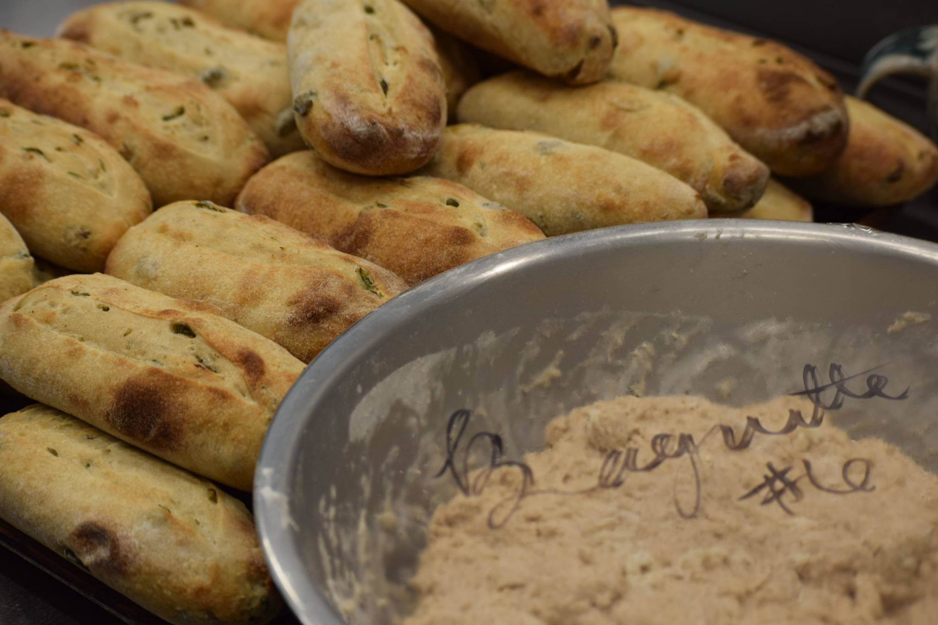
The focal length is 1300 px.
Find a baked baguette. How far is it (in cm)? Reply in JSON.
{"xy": [624, 130], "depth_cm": 73.9}
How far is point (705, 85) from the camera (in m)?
0.782
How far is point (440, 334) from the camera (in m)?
0.585
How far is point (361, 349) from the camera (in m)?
0.557
